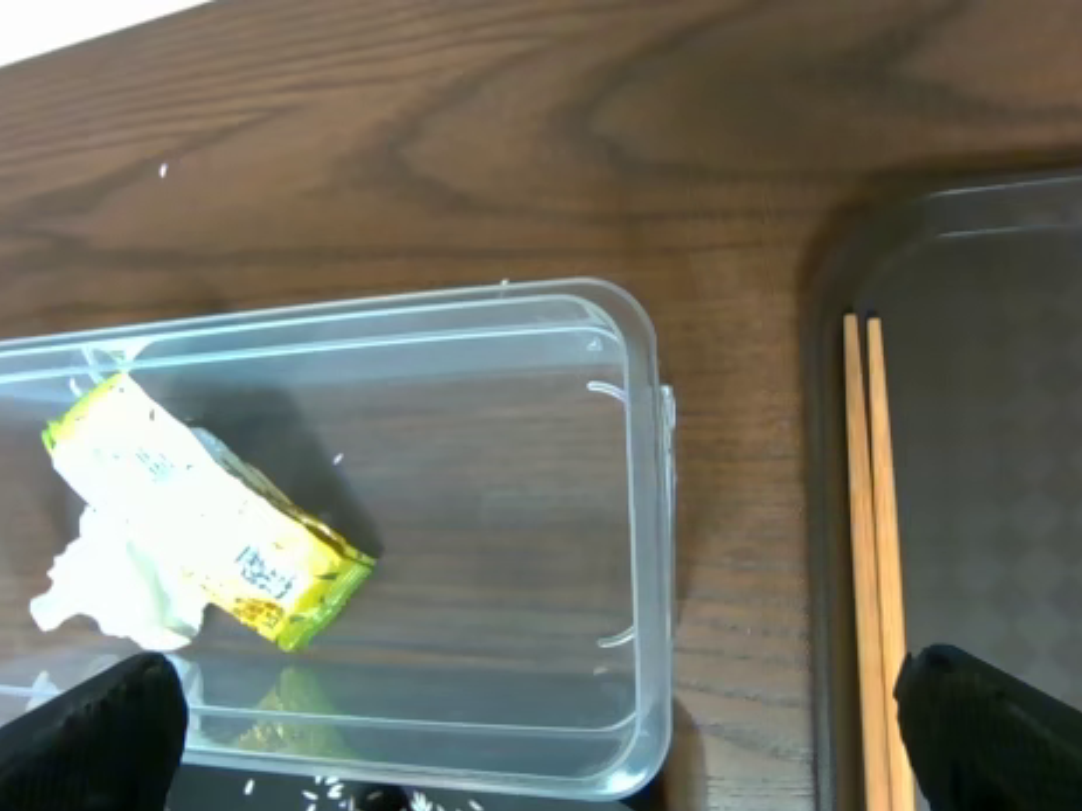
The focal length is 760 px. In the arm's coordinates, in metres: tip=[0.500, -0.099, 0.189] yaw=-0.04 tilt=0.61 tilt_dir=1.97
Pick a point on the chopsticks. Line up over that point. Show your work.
Chopsticks: pixel (870, 583)
Where the gripper would land: (649, 595)
Gap right in the image ≈ 0.061 m
Gap up in the image ≈ -0.005 m
Image right, in the arm's axes = (cos(yaw), sin(yaw)) = (cos(-0.04), sin(-0.04)) = (0.999, -0.040)
Image up, in the arm's axes = (-sin(yaw), cos(yaw)) = (0.040, 0.999)
Move = gap right · image right + gap up · image up = 0.061 · (0.999, -0.040) + (-0.005) · (0.040, 0.999) = (0.061, -0.007) m
Target = tip + move = (0.500, -0.099) + (0.061, -0.007) = (0.561, -0.106) m
Length of the move = √(0.061² + (-0.007)²) = 0.061 m
Lined up before moving (within 0.02 m)? 0.061 ≥ 0.02, so no
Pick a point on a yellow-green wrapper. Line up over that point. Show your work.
Yellow-green wrapper: pixel (211, 527)
Where the gripper would land: (649, 595)
Gap right in the image ≈ -0.180 m
Gap up in the image ≈ 0.010 m
Image right, in the arm's axes = (cos(yaw), sin(yaw)) = (cos(-0.04), sin(-0.04)) = (0.999, -0.040)
Image up, in the arm's axes = (-sin(yaw), cos(yaw)) = (0.040, 0.999)
Move = gap right · image right + gap up · image up = -0.180 · (0.999, -0.040) + 0.010 · (0.040, 0.999) = (-0.179, 0.017) m
Target = tip + move = (0.500, -0.099) + (-0.179, 0.017) = (0.321, -0.082) m
Length of the move = √((-0.179)² + 0.017²) = 0.180 m
Lined up before moving (within 0.02 m)? 0.180 ≥ 0.02, so no
